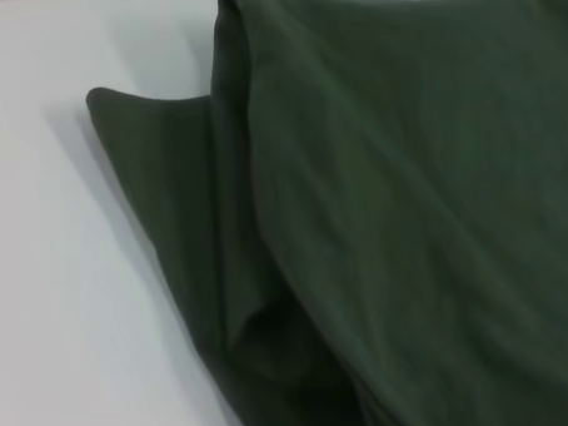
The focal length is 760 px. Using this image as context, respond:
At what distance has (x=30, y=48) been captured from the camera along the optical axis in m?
0.309

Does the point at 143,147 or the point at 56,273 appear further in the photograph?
the point at 143,147

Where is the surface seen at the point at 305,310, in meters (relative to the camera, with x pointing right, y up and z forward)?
(0.007, -0.031, 0.245)

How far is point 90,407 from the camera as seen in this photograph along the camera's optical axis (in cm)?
22.3

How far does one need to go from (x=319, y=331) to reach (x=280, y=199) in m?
0.051

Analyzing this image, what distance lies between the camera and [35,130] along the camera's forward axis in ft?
0.929

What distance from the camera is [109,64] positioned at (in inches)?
12.32

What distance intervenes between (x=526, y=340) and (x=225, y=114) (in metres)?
0.138

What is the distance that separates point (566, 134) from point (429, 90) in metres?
0.065

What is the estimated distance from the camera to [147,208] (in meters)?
0.267

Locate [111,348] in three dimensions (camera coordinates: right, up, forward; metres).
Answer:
(-0.053, -0.042, 0.236)

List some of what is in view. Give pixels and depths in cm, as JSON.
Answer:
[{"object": "shirt", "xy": [483, 232], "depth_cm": 29.1}]

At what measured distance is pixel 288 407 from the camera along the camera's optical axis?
234 millimetres

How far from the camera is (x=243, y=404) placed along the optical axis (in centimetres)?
23.3

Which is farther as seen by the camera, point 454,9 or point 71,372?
point 454,9

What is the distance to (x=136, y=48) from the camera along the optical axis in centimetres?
32.3

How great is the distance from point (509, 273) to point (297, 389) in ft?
0.311

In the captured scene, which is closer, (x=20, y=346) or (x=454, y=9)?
(x=20, y=346)
